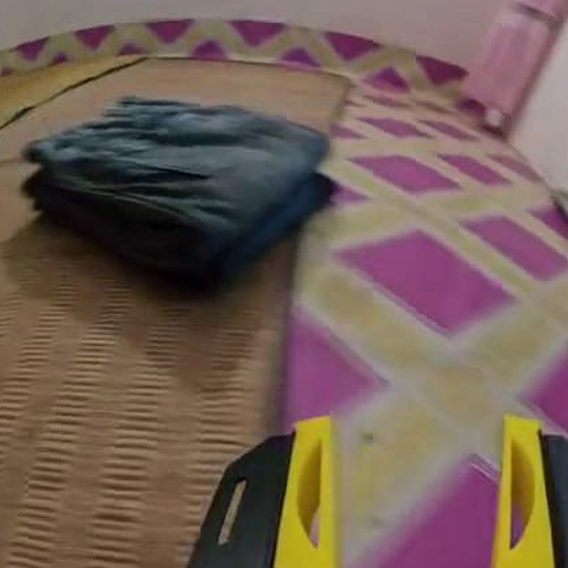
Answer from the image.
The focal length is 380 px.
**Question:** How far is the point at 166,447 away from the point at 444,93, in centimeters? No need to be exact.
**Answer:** Straight line: 188 centimeters.

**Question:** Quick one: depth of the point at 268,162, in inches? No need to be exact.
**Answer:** About 18 inches.

